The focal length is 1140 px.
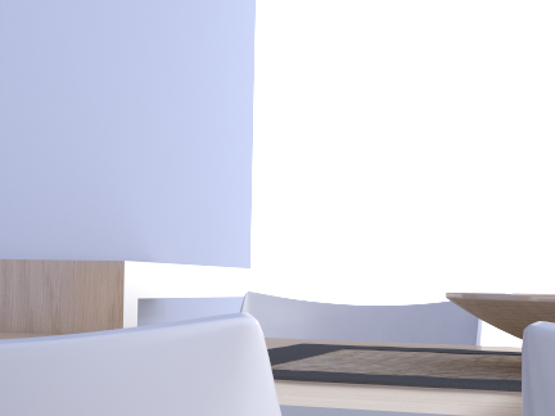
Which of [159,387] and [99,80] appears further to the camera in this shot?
[99,80]

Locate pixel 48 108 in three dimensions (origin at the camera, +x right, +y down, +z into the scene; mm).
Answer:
(-520, -226, 2567)

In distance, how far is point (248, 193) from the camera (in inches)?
159

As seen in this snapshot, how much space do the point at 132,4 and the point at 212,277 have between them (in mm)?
1071

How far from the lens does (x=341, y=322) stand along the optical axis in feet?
7.03

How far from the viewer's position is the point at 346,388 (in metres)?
0.99

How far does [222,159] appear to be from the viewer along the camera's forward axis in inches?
148

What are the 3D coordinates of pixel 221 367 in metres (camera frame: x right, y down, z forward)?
(-0.03, 0.08, 0.60)

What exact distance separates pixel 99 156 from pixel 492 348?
1.40 m

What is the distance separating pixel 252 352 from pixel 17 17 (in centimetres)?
197

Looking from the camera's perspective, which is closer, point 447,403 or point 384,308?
point 447,403

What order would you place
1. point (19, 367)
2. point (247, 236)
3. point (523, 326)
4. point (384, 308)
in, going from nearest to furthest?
point (19, 367) → point (523, 326) → point (384, 308) → point (247, 236)

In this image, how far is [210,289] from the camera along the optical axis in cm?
224

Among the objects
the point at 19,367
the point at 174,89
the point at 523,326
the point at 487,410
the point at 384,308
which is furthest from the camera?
the point at 174,89

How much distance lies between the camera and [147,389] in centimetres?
59

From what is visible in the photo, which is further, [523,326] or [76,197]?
[76,197]

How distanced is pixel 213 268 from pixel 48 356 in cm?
168

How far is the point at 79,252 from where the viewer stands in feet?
8.90

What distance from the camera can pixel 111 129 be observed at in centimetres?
290

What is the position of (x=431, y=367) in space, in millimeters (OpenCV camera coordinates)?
(166, 174, 1242)

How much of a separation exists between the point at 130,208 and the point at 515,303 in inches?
78.8

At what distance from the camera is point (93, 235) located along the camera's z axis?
2792 millimetres

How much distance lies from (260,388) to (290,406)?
23 cm
